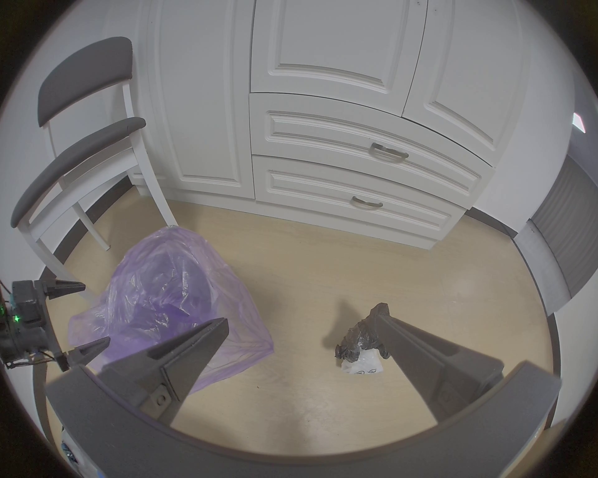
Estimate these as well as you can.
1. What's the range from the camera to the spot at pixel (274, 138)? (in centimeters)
41.6 cm
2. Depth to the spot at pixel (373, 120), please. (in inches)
12.9 in
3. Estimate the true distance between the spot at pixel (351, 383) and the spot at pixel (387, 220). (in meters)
0.529 m
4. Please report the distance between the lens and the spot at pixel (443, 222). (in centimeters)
49.6 cm
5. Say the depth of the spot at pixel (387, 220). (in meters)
0.551 m
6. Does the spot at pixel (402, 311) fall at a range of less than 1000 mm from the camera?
yes
